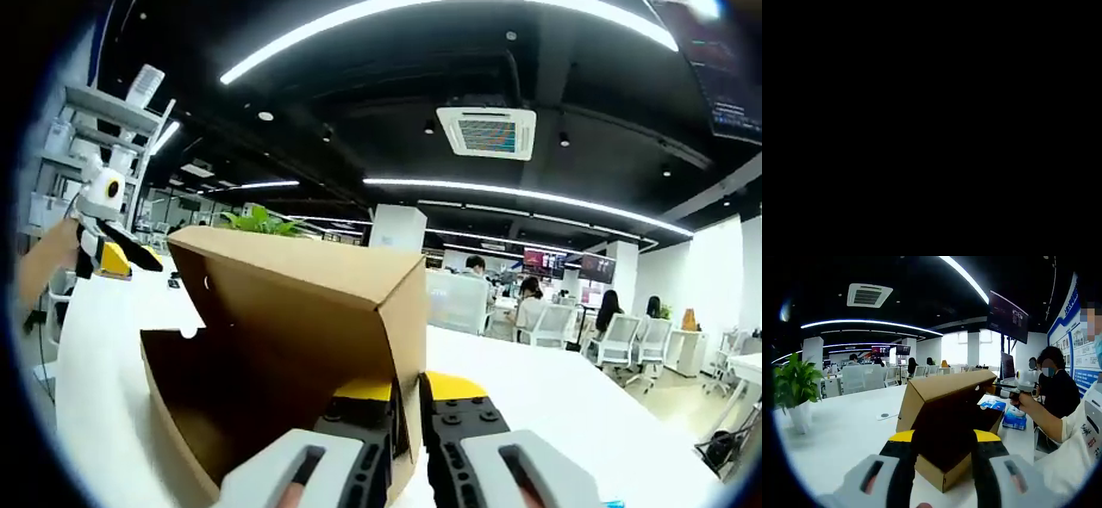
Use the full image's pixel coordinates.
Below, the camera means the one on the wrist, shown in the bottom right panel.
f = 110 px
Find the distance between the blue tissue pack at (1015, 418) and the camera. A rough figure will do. ~0.3 metres.
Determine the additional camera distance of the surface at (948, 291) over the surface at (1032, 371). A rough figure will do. ~1.7 metres.
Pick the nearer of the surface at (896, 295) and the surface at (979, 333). The surface at (896, 295).
